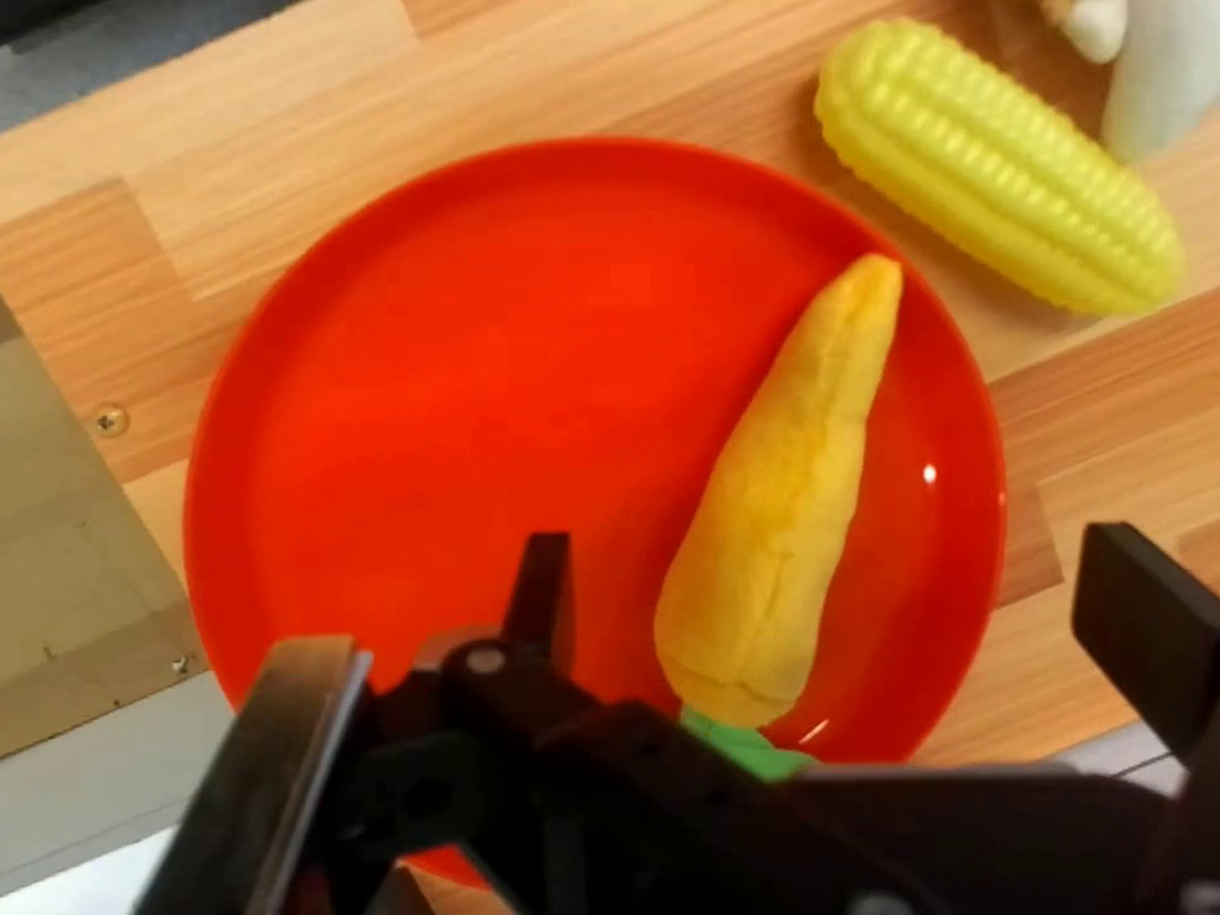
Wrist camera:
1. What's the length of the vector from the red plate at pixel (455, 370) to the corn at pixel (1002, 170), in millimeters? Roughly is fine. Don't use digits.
one hundred twenty-nine millimetres
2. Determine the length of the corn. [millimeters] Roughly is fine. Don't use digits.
ninety-two millimetres
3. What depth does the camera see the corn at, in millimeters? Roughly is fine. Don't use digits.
one hundred ninety-four millimetres
